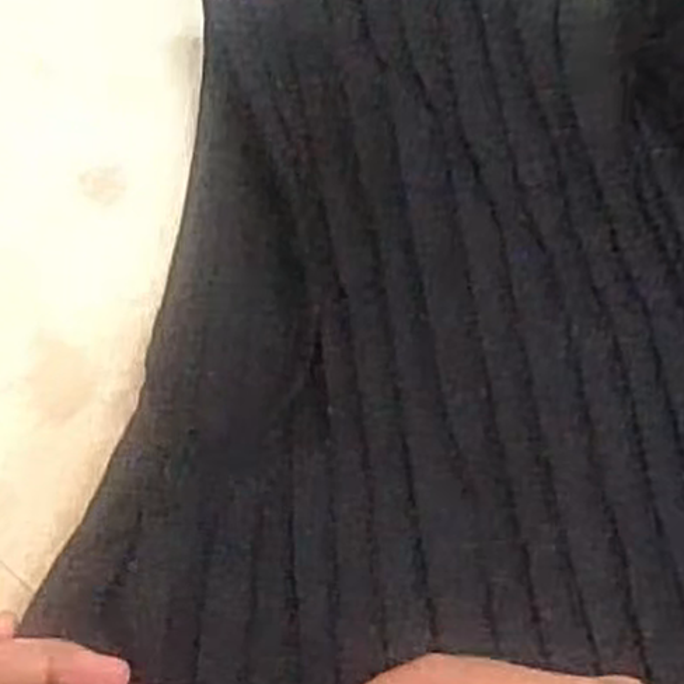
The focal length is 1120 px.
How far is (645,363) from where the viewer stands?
0.381 metres

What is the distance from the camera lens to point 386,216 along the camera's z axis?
39.9 cm

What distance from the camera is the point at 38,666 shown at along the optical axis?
278mm

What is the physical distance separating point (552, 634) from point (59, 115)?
0.266 m

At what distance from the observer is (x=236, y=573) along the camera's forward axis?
1.074 ft

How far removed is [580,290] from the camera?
1.279 feet

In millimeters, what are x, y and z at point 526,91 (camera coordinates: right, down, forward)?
(63, -87, 424)

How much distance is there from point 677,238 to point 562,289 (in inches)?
1.85

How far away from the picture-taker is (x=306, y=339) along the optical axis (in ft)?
1.245

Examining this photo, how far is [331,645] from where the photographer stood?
0.323 meters

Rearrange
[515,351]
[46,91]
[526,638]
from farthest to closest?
[46,91]
[515,351]
[526,638]

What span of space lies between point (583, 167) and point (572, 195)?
1.2cm

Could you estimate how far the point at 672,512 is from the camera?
35.9 cm

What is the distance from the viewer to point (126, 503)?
32.8cm

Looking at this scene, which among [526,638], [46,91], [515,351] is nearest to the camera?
[526,638]

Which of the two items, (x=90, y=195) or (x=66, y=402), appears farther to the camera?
(x=90, y=195)

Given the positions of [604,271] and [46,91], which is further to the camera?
[46,91]

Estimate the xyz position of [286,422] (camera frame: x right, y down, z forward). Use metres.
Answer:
(-0.018, 0.026, 0.361)

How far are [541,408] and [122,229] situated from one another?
160 millimetres

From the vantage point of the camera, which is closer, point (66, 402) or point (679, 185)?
point (66, 402)

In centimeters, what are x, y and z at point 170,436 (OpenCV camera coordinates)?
(-5.4, 3.0, 34.7)

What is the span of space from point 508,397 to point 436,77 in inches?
4.78

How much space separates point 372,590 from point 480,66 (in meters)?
0.195
